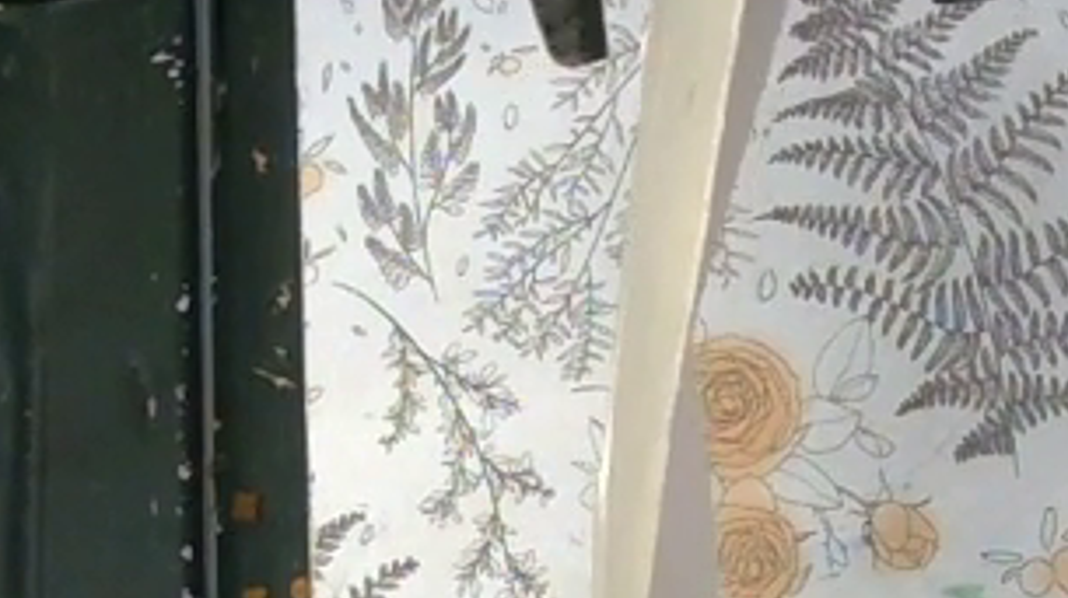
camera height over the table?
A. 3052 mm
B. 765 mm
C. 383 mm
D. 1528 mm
C.
